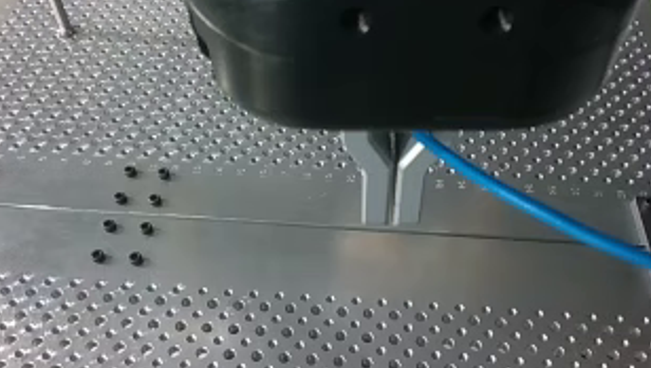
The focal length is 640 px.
the point at (482, 233) distance to camera - 53.9 cm
camera-to-point at (425, 206) distance - 55.8 cm
the point at (514, 151) depth value - 59.8 cm
